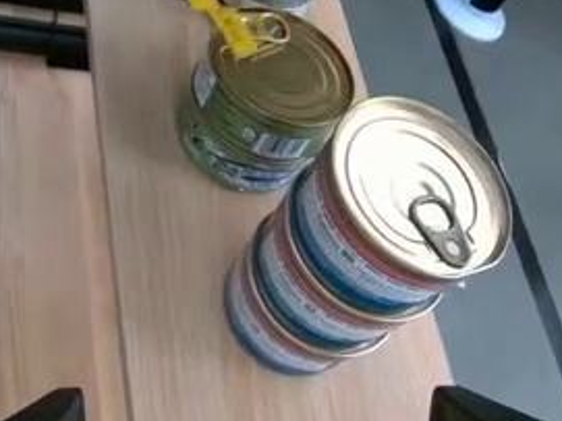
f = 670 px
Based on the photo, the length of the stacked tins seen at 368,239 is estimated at 0.141 m.
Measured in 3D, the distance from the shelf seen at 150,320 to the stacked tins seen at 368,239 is 0.131 m.
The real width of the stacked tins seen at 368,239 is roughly 0.081 m.
